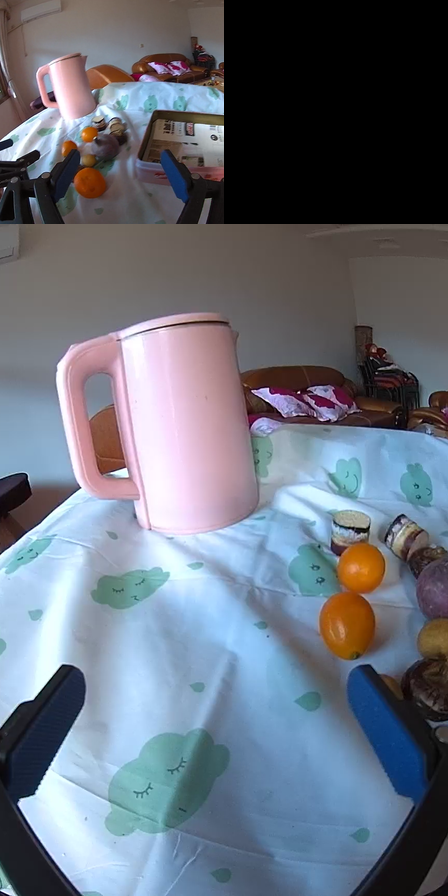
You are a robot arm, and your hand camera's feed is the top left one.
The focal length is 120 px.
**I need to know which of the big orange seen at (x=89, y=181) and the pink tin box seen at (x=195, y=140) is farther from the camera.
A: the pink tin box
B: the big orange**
A

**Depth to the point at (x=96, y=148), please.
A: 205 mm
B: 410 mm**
A

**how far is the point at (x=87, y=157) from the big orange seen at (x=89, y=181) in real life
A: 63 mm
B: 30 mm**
A

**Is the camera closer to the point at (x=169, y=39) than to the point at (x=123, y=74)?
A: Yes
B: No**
B

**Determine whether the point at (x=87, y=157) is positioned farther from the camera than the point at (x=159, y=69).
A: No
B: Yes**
A

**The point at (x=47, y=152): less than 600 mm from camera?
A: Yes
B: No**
A

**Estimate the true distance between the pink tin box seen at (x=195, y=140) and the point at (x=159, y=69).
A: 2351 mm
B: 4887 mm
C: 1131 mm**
A

